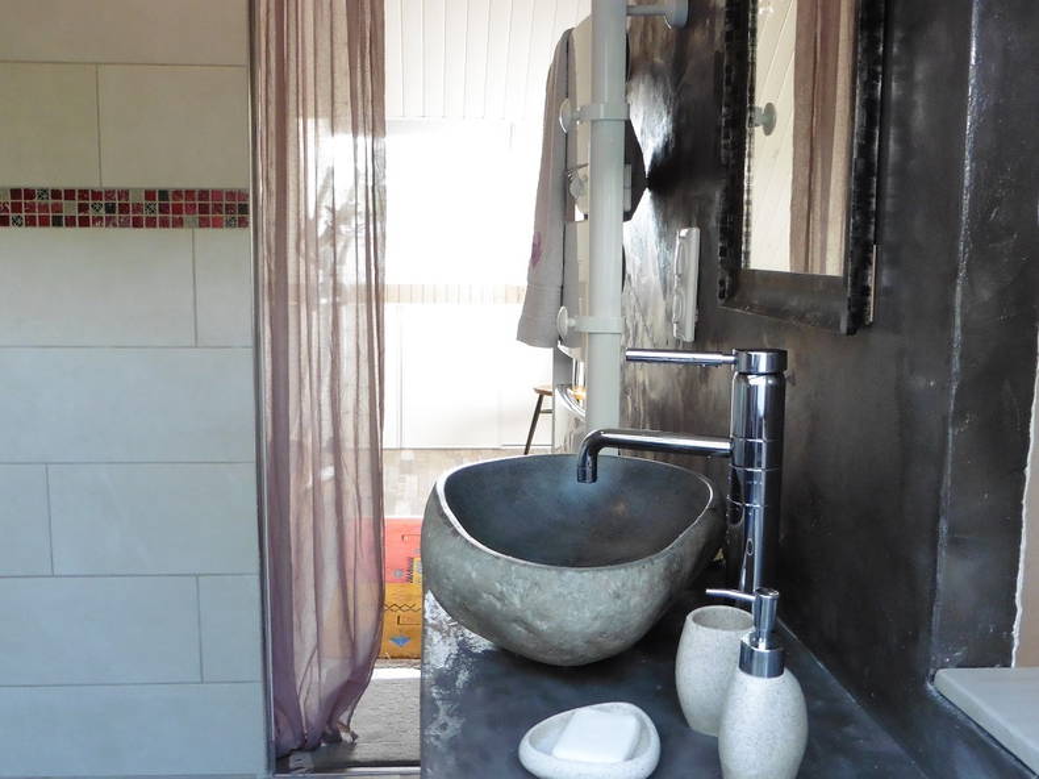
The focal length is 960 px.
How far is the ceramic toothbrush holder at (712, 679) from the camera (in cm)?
82.5
